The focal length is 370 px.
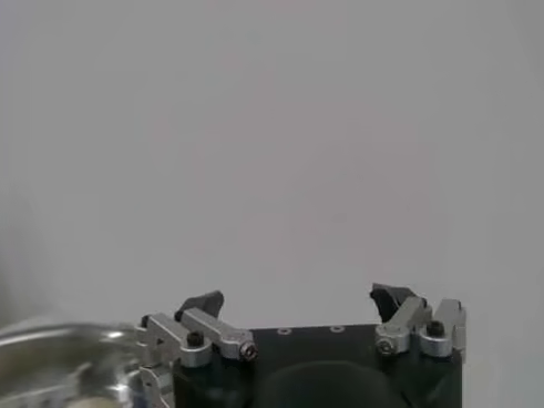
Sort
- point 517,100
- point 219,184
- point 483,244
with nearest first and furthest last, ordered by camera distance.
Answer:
point 517,100 < point 483,244 < point 219,184

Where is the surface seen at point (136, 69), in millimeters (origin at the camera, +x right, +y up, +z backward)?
(-206, 205, -562)

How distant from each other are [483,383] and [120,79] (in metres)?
0.63

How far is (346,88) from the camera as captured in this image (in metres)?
0.39

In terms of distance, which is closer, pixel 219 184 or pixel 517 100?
pixel 517 100

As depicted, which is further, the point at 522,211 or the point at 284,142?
the point at 284,142

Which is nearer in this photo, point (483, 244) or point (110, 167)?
point (483, 244)

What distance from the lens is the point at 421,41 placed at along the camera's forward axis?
0.35m

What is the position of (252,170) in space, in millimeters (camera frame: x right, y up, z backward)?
(-25, 43, -473)

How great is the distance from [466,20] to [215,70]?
0.30 meters

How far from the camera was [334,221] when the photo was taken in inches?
16.67

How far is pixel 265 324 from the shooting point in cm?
50.2

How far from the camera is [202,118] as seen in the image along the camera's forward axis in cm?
50.6

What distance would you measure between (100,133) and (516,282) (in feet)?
2.05

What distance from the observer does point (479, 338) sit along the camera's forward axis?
357 millimetres

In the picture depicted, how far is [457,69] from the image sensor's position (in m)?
0.33

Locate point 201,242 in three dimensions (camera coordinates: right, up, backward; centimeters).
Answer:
(-10.5, -5.7, -54.1)

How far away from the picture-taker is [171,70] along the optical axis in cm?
52.7

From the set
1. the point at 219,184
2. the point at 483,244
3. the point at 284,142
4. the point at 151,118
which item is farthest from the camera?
the point at 151,118

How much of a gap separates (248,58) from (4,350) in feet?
1.44

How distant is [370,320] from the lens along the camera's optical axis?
419mm

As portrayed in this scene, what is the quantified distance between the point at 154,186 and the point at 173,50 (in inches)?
7.97

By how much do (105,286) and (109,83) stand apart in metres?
0.35
